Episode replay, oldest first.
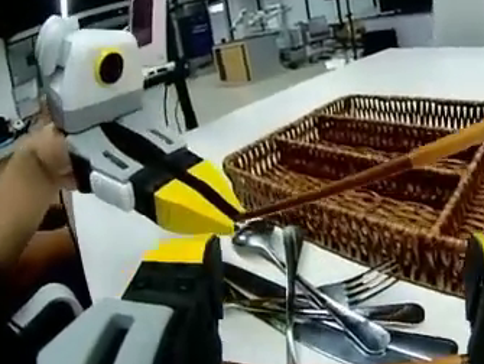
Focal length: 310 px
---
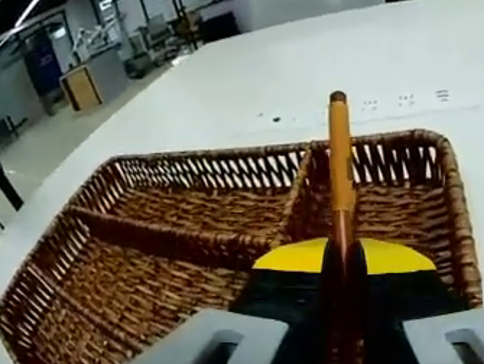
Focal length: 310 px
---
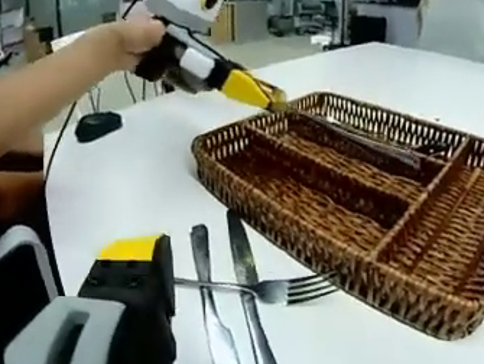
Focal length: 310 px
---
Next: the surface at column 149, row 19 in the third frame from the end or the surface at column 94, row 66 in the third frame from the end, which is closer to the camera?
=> surface at column 94, row 66 in the third frame from the end
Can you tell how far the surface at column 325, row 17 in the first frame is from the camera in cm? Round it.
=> 486
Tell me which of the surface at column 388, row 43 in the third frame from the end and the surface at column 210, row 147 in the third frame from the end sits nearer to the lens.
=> surface at column 210, row 147 in the third frame from the end
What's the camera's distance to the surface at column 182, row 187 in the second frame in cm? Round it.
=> 32
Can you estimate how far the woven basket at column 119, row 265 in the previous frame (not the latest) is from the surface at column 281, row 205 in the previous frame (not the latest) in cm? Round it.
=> 17
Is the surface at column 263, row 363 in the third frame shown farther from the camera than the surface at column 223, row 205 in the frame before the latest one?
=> no
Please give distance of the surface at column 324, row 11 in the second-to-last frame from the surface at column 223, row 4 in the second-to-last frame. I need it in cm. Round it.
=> 330
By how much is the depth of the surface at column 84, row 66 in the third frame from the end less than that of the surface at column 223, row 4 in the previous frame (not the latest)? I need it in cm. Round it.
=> 340
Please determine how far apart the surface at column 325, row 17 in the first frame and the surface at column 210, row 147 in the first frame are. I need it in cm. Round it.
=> 539
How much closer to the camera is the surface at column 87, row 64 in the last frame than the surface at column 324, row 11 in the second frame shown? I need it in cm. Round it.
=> 55
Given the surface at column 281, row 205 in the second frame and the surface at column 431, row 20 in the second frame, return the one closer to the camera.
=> surface at column 281, row 205 in the second frame
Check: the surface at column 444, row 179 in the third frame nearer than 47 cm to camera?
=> yes
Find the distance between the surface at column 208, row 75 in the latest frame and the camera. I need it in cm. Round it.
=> 29
